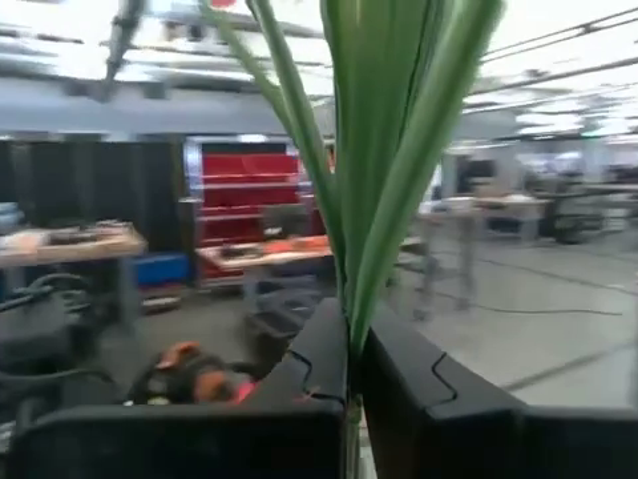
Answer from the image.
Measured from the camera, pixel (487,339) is 3.20 m away.
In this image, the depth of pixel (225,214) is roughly 3.53 m.
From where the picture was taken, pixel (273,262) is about 2.96 m away.
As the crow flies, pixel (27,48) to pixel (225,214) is 2.30 m.
